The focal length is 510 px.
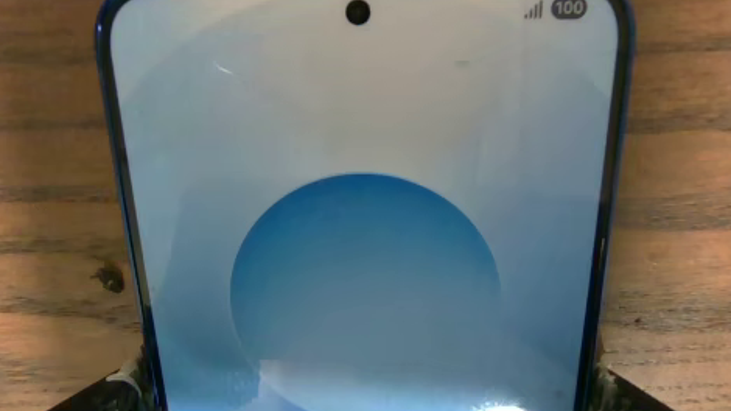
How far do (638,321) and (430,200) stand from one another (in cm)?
4.8

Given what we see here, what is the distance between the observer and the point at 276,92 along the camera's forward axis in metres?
0.073

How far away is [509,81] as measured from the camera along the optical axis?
71mm

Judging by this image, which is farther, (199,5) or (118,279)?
(118,279)

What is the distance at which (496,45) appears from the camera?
0.230 feet

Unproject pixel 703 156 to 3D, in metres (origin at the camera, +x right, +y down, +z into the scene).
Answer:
(0.056, -0.008, 0.082)

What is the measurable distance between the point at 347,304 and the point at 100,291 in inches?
1.82

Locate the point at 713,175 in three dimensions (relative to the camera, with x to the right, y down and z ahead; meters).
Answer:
(0.058, -0.005, 0.083)

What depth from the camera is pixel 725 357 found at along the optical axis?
0.302 feet

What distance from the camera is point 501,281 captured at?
8.0 cm

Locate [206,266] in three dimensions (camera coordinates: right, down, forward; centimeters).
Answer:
(-2.5, 1.0, 8.1)

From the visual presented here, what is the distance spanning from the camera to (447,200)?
0.251 ft

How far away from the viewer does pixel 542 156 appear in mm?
74

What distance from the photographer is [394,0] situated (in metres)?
0.069

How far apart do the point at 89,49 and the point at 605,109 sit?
0.079 metres

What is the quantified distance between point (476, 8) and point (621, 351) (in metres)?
0.067

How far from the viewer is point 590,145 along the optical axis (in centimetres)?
7.4

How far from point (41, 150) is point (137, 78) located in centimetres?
2.7

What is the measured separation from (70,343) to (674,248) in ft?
0.365
